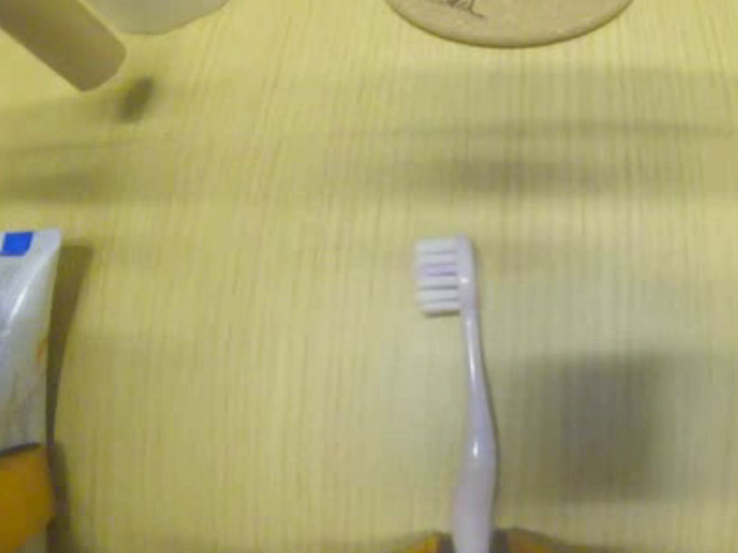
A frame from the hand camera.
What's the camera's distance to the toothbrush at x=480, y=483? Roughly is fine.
14 centimetres
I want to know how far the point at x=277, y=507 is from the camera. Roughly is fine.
16 centimetres
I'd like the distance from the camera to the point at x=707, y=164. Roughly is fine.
15 centimetres
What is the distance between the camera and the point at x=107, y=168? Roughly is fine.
20 centimetres
